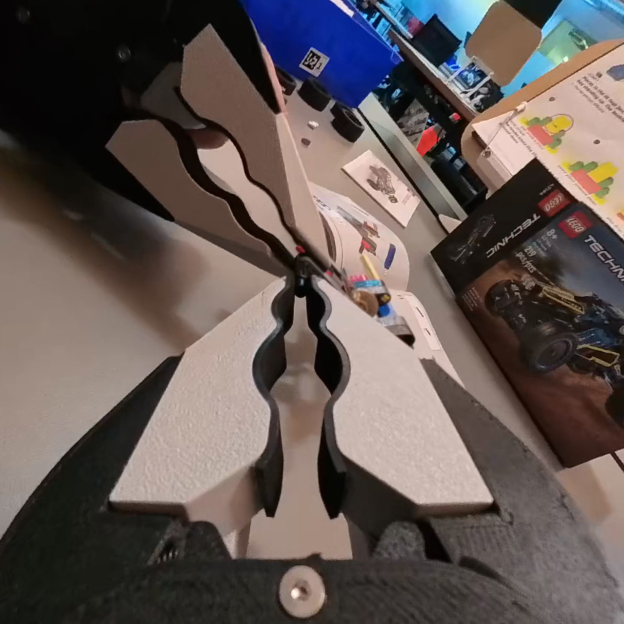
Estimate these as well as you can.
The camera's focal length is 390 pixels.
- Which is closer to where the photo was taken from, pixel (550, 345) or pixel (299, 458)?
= pixel (299, 458)
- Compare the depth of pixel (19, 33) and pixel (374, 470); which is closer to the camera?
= pixel (374, 470)
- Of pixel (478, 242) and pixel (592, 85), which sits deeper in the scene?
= pixel (592, 85)
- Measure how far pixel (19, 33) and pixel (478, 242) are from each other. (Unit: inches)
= 15.8
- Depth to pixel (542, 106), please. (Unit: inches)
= 20.5
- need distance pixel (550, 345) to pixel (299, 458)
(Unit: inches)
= 11.4
